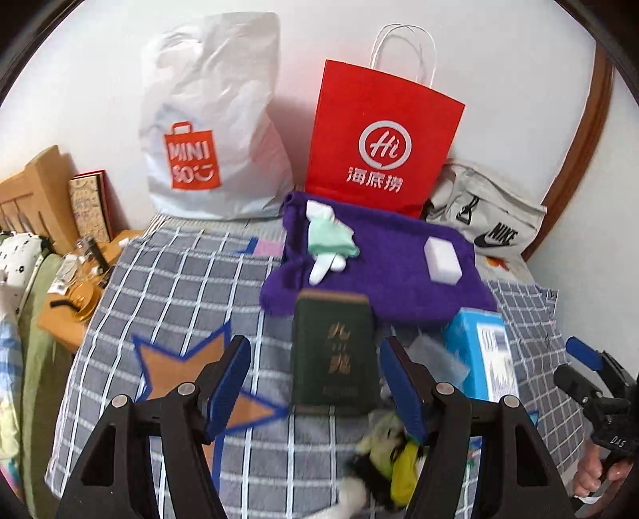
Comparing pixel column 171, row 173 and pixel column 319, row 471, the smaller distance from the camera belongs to pixel column 319, row 471.
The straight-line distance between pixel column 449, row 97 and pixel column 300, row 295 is 368 mm.
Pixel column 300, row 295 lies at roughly 251 mm from the camera.
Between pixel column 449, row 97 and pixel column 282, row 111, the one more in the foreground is pixel column 449, row 97.
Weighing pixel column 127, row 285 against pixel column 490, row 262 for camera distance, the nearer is pixel column 127, row 285.
